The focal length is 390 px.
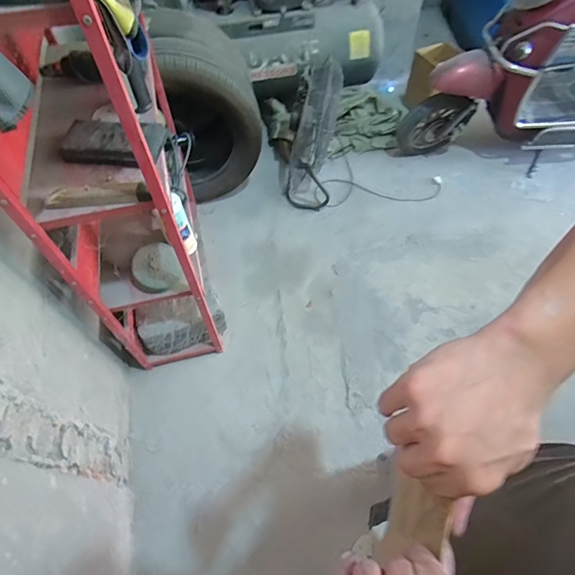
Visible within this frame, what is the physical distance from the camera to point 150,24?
1.406 meters

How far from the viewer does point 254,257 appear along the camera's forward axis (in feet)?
5.588

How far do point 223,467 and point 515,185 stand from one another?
71.54 inches

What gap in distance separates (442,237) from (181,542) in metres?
1.537

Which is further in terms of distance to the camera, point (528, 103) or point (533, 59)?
point (528, 103)

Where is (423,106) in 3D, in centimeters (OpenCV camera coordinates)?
(62.4, -82.9, 180.0)

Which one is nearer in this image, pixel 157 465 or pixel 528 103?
pixel 157 465

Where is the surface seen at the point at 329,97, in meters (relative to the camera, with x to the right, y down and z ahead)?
(0.170, -0.778, 1.605)

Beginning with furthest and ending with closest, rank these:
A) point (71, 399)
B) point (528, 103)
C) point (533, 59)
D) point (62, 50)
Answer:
1. point (528, 103)
2. point (533, 59)
3. point (62, 50)
4. point (71, 399)

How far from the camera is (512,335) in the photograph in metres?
0.257

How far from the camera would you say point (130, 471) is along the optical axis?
4.175 ft

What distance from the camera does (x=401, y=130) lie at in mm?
1907

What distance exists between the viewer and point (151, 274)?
1138 millimetres

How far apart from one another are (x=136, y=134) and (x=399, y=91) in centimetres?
210.1

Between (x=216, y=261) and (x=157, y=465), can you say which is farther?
(x=216, y=261)

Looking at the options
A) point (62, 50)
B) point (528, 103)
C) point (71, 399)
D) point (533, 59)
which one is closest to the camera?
point (71, 399)

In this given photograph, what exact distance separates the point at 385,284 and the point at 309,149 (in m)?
0.702

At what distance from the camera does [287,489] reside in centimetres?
124.3

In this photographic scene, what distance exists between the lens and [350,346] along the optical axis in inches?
59.72

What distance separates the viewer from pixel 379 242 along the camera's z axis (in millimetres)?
1755

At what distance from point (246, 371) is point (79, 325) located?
1.923 ft

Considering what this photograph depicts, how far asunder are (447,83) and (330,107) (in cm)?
52.2

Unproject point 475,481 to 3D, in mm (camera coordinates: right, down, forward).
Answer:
(115, 119, 241)
